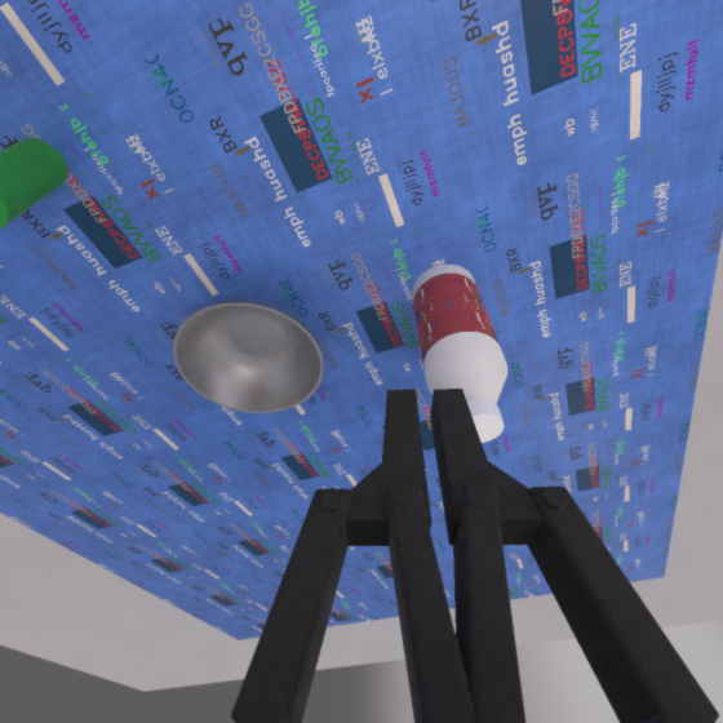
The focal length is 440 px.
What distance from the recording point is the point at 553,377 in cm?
48.8

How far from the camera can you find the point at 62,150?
32.5 cm

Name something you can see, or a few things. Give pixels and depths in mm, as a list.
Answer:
- bottle (460,344): 310 mm
- cylinder (29,176): 295 mm
- bowl (248,355): 456 mm

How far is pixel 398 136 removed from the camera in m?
0.32

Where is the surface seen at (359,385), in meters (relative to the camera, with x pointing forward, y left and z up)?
(0.493, 0.002, -0.027)

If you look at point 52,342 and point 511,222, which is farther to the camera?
point 52,342

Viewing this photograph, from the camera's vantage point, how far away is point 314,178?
0.34m

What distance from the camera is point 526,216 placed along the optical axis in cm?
36.3

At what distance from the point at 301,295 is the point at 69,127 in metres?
0.21

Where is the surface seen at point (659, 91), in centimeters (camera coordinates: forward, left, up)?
(30.3, -20.7, 18.8)

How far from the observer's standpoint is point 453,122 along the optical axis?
31.5 cm

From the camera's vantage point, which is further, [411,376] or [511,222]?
[411,376]

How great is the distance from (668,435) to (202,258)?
1.944 feet

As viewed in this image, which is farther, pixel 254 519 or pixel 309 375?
pixel 254 519

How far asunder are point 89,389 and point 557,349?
0.52 m

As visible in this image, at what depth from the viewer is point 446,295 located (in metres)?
0.36

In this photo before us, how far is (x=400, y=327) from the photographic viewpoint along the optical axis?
17.27 inches

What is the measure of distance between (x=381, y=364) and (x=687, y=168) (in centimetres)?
30.8
